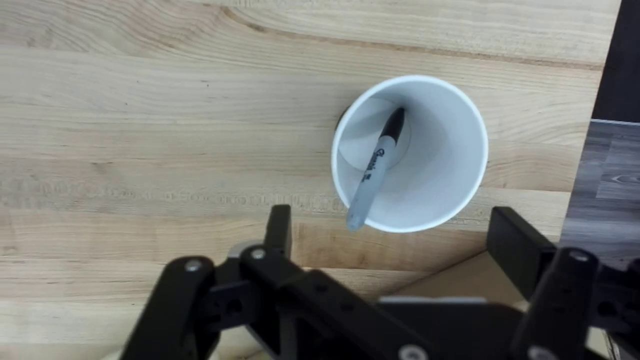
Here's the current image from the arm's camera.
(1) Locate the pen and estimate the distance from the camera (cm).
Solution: (375, 170), 21.9 cm
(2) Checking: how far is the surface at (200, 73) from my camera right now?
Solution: 28.3 cm
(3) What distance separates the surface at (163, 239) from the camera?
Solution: 31.3 cm
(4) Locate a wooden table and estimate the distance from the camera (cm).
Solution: (150, 150), 29.4 cm
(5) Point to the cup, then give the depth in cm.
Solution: (440, 150), 25.2 cm
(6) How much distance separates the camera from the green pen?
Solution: I don't see any green pen in this image.
